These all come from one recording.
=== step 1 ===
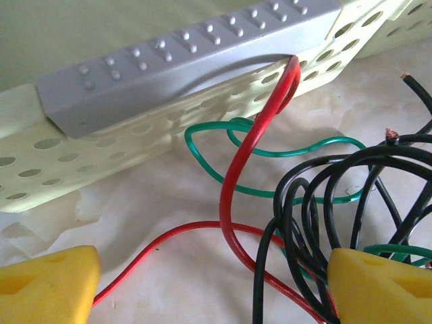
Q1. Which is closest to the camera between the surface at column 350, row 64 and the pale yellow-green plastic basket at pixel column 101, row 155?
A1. The pale yellow-green plastic basket at pixel column 101, row 155

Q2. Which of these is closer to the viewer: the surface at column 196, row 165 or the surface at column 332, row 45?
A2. The surface at column 332, row 45

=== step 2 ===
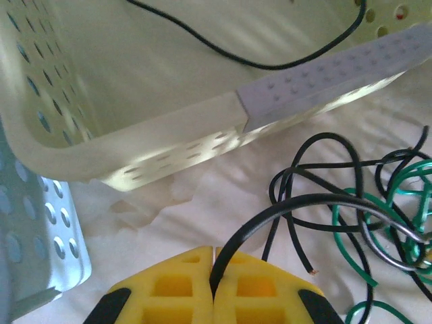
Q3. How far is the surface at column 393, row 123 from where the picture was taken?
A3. 17.9 centimetres

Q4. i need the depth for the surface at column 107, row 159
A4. 7.2 centimetres

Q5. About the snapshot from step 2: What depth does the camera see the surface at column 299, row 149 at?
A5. 16.4 centimetres

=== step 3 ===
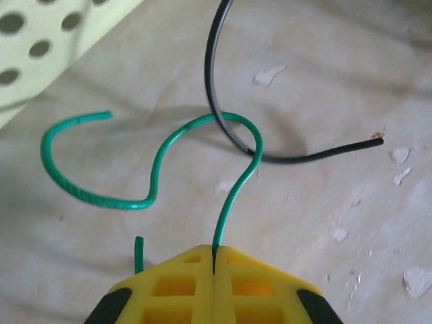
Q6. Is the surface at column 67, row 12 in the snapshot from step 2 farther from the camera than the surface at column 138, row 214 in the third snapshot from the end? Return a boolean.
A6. True

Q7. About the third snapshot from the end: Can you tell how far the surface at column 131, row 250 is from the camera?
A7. 12.7 centimetres

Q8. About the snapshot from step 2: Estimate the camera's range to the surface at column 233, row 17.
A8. 19.1 centimetres

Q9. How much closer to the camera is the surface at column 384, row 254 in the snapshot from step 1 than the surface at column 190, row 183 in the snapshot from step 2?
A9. 3.9 centimetres

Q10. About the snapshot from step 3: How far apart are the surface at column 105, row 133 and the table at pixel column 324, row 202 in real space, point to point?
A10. 10.1 centimetres

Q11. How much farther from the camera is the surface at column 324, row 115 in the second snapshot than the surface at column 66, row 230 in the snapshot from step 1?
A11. 4.8 centimetres

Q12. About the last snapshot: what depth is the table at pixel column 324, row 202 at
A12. 11.8 centimetres

